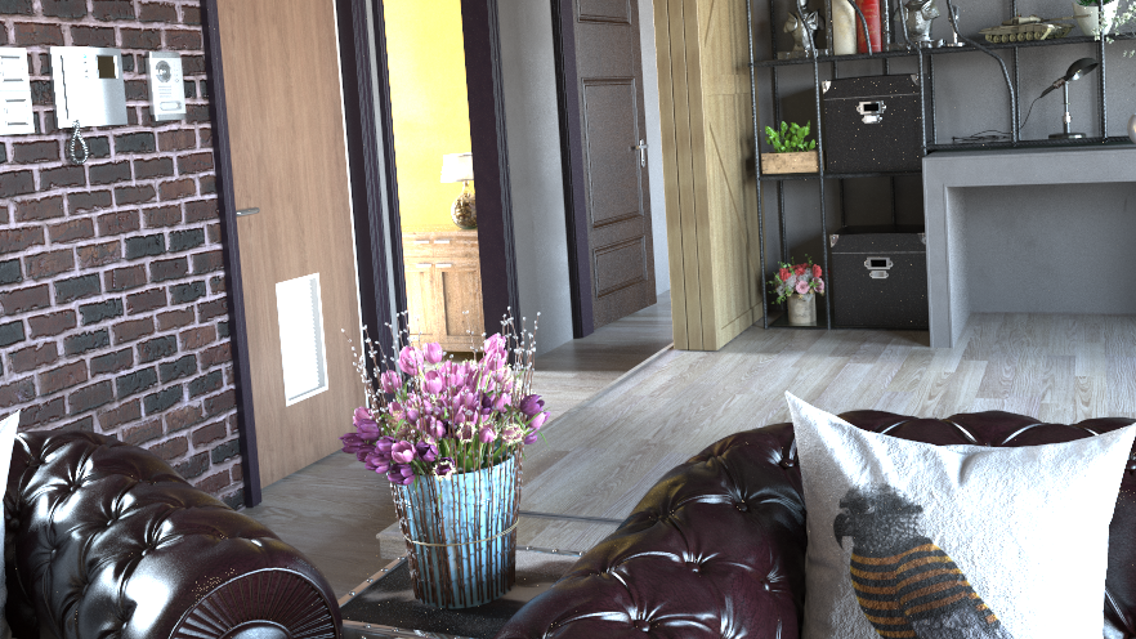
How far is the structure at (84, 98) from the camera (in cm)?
367.8
